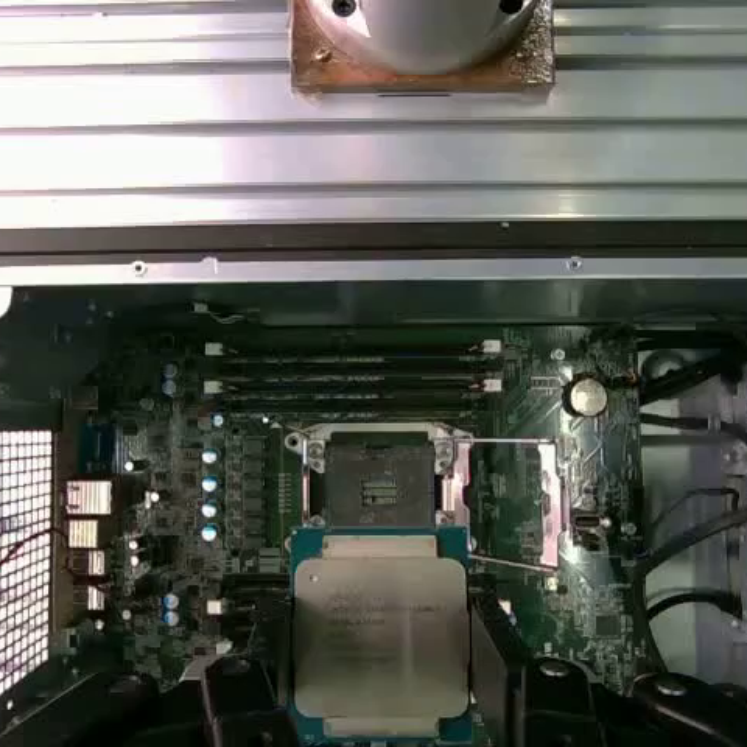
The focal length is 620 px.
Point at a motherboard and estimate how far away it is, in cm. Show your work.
Position in the image: (227, 436)
Edges: (67, 502), (642, 506)
Size in the image = √((642 - 67)² + (506 - 502)²) = 575 px
Physical size ≈ 30.0 cm
Depth = focal length × physical size / size in the image = 620 × 30.0 / 575 = 32.3 cm
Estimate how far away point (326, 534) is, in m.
0.157
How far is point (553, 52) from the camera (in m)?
0.357
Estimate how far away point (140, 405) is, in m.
0.343
